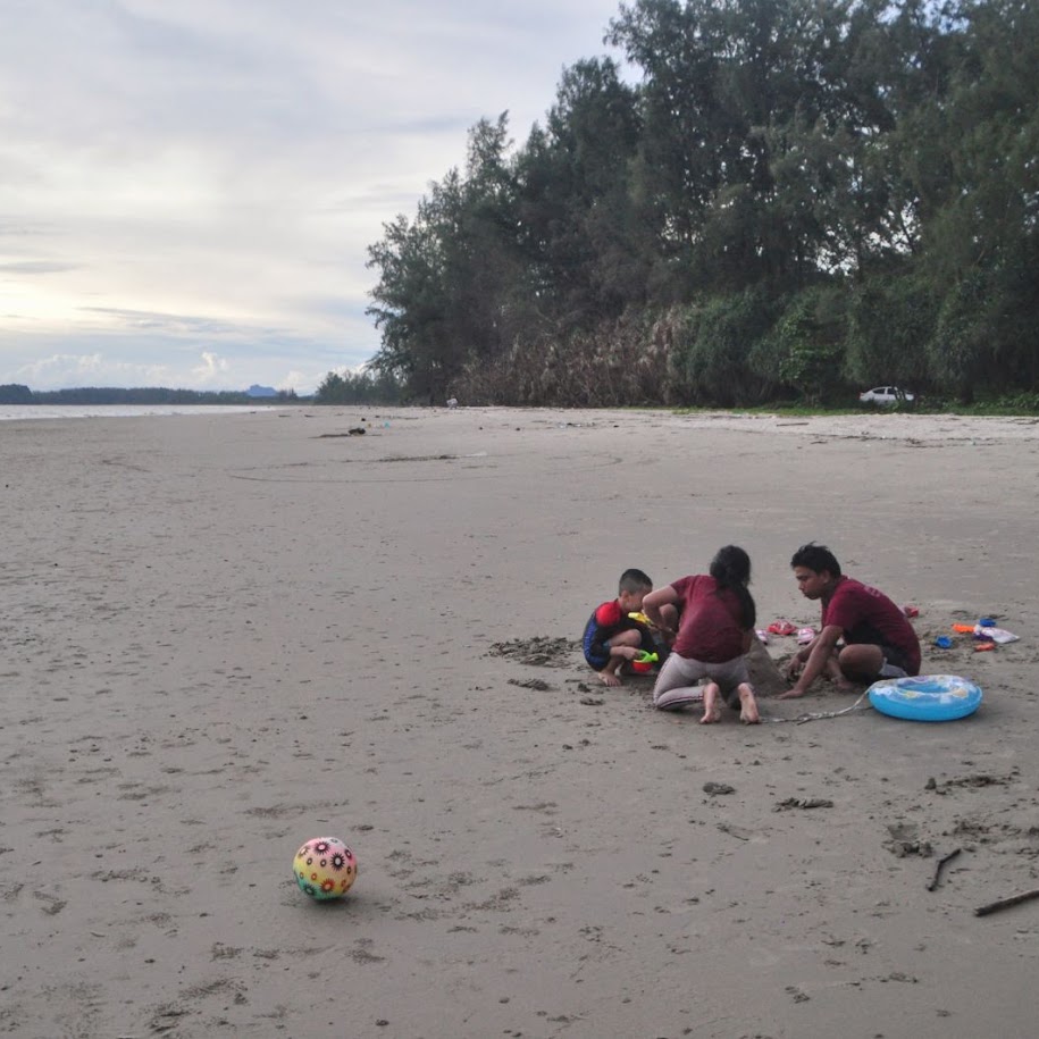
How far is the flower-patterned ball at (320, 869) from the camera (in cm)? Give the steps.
Opposite edges: (292, 870), (358, 870)
Physical size: about 20.7 cm
Size in pixels = 358 - 292 = 66 px
Focal length: about 1150 px
Depth = focal length * physical size / size in pixels = 1150 * 20.7 / 66 = 360.7 cm
